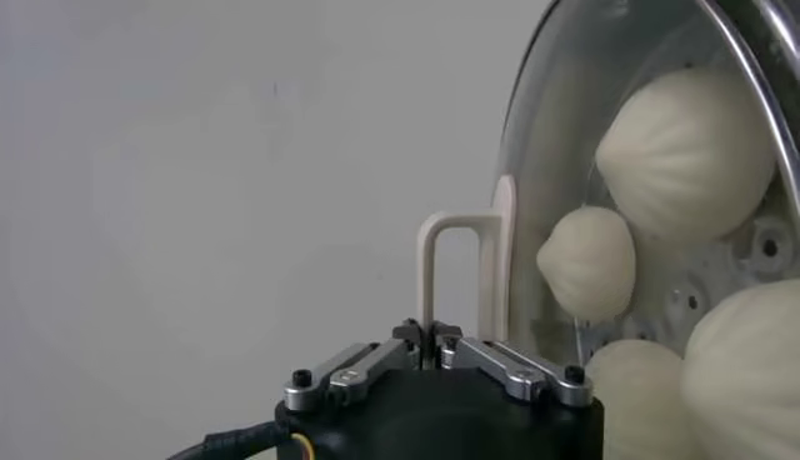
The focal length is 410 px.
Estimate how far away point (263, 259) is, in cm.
52.6
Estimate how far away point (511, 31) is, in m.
0.47
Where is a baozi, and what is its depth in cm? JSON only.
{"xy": [588, 254], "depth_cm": 25.9}
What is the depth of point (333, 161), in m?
0.50
